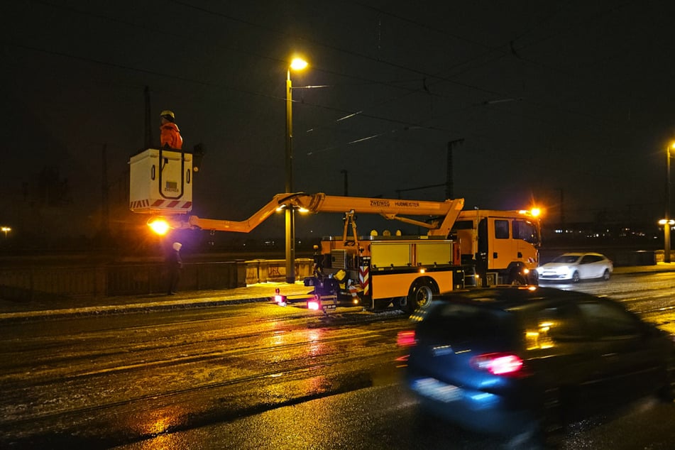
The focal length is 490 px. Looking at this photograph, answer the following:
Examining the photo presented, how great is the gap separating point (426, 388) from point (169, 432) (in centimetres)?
257

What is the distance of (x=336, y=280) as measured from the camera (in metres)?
12.2

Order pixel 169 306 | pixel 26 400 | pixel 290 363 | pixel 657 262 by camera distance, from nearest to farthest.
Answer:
pixel 26 400
pixel 290 363
pixel 169 306
pixel 657 262

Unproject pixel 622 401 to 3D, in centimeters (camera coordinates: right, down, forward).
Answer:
(294, 182, 504)

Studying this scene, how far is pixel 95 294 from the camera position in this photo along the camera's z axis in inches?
618

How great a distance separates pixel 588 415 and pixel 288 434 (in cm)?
296

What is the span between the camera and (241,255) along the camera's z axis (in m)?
45.6

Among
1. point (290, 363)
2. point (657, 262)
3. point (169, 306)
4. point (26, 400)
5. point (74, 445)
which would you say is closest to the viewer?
point (74, 445)

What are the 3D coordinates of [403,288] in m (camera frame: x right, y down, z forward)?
(1.66, 1.60, 12.27)

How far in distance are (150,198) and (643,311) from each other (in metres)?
12.2

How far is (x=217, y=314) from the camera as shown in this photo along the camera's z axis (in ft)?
43.0

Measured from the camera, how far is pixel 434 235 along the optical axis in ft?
45.4

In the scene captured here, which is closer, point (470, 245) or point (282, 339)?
point (282, 339)

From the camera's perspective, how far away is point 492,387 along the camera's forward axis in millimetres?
4441

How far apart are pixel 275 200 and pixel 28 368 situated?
675 cm

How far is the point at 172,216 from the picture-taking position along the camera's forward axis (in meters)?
10.5

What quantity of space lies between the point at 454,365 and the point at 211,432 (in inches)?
96.2

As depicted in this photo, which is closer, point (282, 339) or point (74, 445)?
point (74, 445)

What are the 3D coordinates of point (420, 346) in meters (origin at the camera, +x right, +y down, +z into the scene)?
(0.89, 1.30, 5.20)

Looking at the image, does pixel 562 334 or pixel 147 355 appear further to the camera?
pixel 147 355

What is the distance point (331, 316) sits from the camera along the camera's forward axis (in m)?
12.4

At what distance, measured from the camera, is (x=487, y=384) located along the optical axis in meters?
4.47

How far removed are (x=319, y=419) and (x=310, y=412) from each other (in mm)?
266
